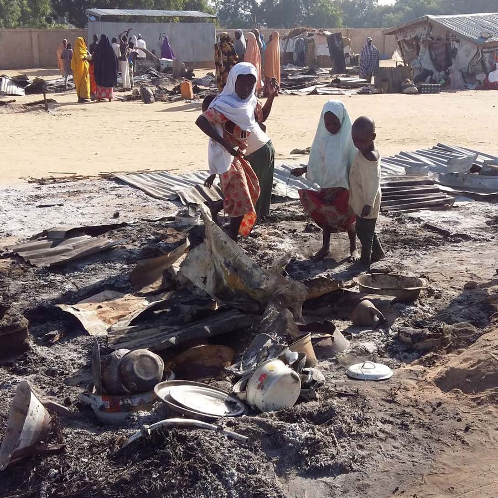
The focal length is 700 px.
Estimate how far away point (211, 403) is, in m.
3.494
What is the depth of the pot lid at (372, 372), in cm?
389.1
